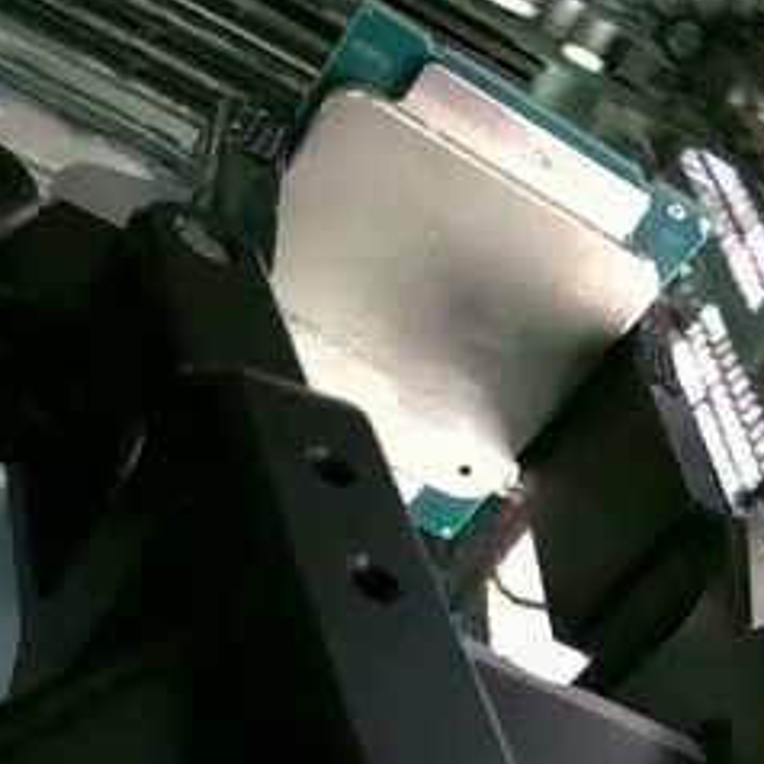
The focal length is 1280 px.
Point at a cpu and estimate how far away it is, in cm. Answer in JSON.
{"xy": [467, 274], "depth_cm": 14.5}
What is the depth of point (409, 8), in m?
0.322
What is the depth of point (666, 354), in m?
0.153
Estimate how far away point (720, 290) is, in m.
0.286
